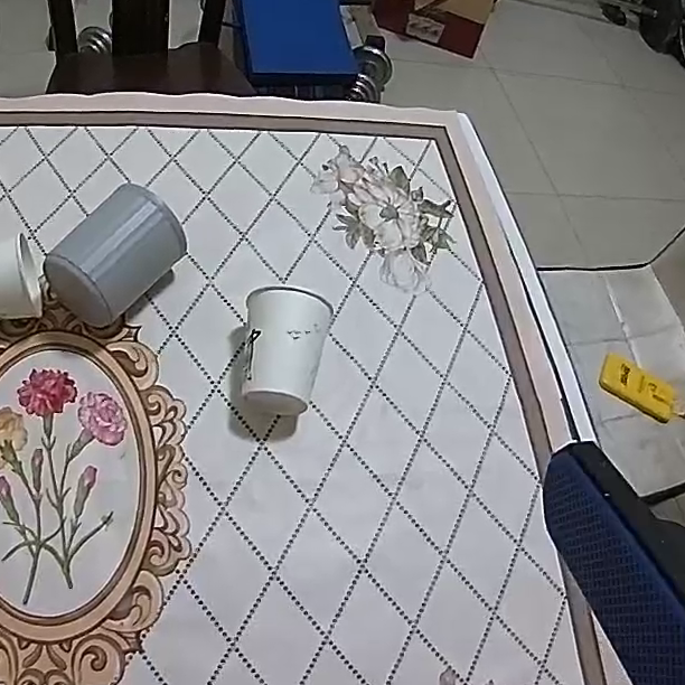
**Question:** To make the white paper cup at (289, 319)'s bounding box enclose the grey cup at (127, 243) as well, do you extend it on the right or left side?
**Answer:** left

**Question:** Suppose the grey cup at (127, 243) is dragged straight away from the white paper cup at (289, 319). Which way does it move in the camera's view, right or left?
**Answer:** left

